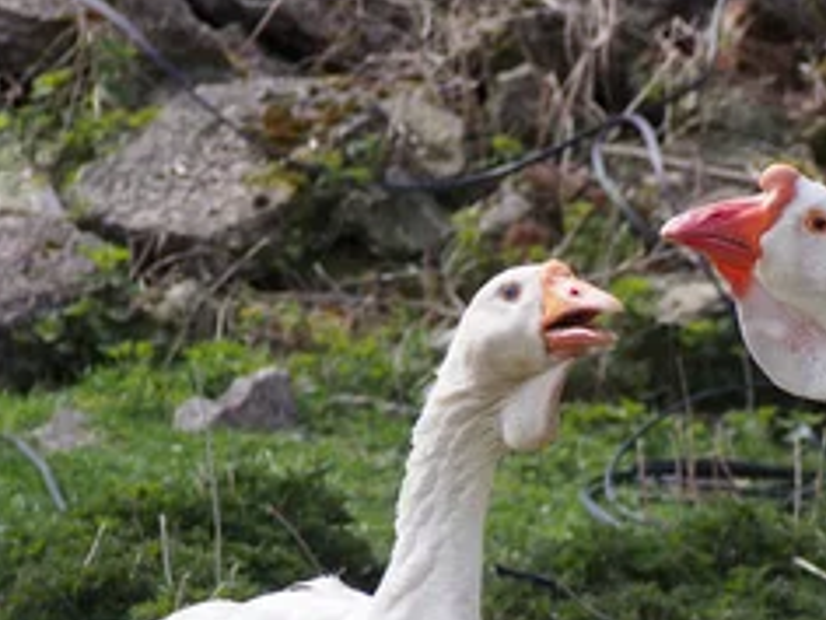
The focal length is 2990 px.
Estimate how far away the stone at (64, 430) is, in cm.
1528.5
